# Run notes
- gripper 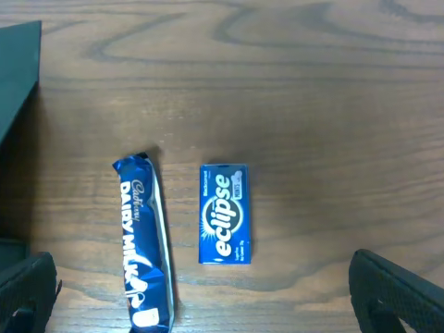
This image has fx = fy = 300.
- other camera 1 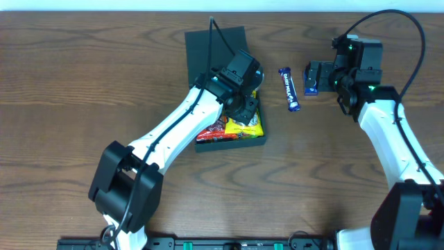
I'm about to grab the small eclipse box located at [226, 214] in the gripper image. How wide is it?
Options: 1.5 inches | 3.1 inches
1.5 inches
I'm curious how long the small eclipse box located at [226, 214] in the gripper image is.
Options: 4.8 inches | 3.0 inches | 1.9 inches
3.0 inches
